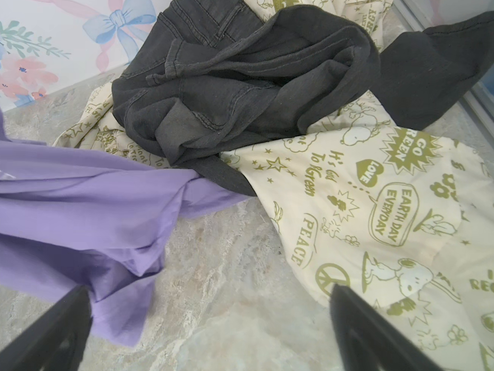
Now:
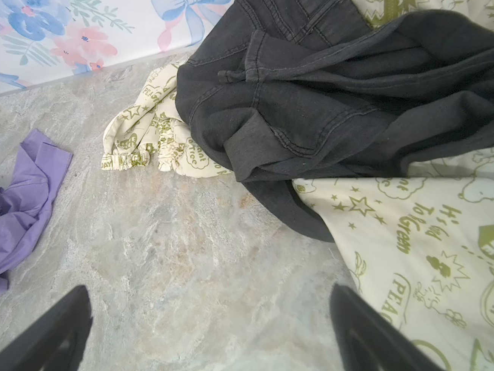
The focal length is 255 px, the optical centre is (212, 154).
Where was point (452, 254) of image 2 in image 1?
[345, 191]
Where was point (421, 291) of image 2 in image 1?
[326, 224]
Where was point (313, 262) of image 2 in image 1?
[249, 230]
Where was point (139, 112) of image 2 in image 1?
[82, 129]
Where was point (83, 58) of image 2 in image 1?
[24, 89]
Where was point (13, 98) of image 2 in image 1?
out of view
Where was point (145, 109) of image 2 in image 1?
[89, 126]
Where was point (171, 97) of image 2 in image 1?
[111, 110]
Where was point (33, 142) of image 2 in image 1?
out of view
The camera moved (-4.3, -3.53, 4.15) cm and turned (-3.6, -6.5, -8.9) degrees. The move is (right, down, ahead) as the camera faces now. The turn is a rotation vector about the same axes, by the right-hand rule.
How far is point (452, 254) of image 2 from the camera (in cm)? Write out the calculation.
Match in image 1: (345, 191)
Lens distortion: small, but non-square pixels can throw off triangulation
Depth ≈ 23.3 cm
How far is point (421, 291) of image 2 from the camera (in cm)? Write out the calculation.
Match in image 1: (326, 224)
Lens distortion: small, but non-square pixels can throw off triangulation
Depth ≈ 22.9 cm
